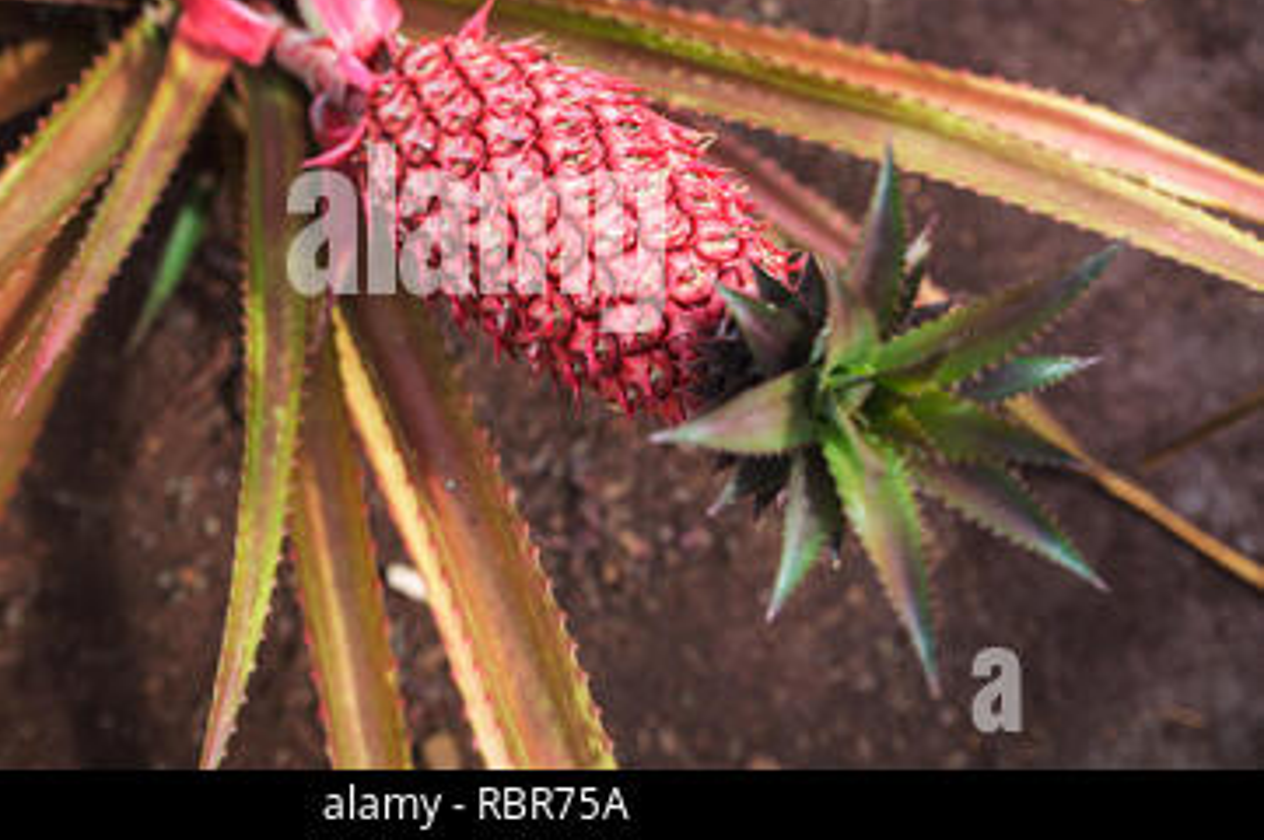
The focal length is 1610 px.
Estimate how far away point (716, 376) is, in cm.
45.9
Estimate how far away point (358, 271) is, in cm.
59.6
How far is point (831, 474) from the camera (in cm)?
42.1
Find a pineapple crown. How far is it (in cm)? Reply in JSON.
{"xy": [887, 414], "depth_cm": 41.9}
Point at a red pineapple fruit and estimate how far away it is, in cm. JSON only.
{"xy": [716, 306], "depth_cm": 45.8}
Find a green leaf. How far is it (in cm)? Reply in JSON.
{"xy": [260, 386], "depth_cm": 53.6}
